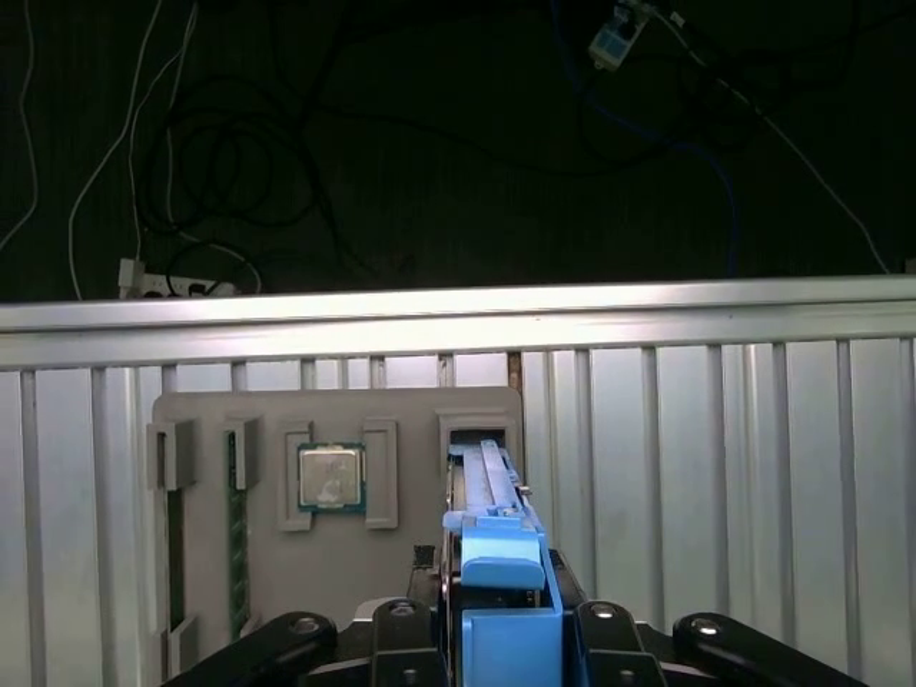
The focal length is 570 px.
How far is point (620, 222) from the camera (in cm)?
117.2
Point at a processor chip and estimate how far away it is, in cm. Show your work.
Location: (329, 465)
Edge pixels: (330, 444), (330, 508)
Size in the image = 508 - 444 = 64 px
True size ≈ 3.5 cm
Distance = focal length × true size / size in the image = 570 × 3.5 / 64 = 31.2 cm
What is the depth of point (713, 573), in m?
0.336
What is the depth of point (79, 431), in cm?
32.1
